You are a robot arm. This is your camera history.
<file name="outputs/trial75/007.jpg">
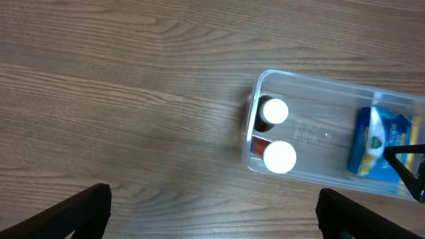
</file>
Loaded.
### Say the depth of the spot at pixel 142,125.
I'd say 360 millimetres.

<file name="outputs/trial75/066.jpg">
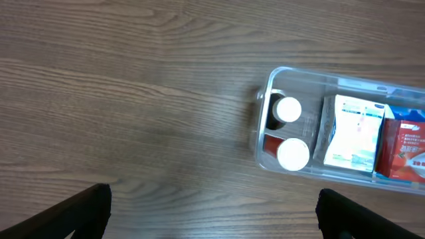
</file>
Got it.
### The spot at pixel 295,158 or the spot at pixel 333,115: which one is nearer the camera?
The spot at pixel 295,158 is closer.

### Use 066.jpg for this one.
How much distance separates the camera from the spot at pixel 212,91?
The camera is 362 millimetres from the spot at pixel 212,91.

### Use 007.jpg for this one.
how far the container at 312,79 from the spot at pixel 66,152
Best guess: 423 millimetres.

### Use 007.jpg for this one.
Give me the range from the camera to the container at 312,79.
I'd estimate 354 millimetres.

